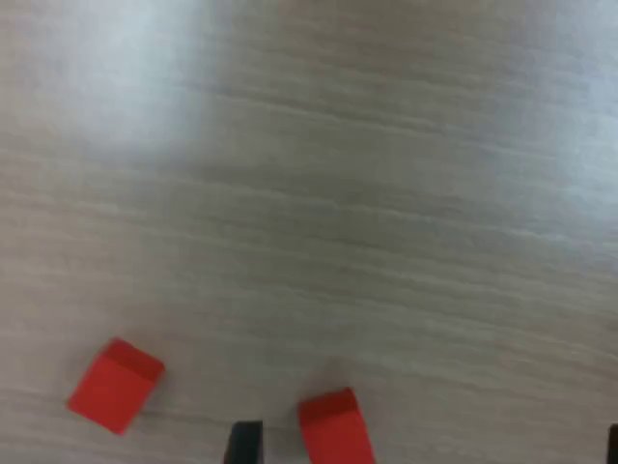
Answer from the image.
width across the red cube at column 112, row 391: 1.0 inches.
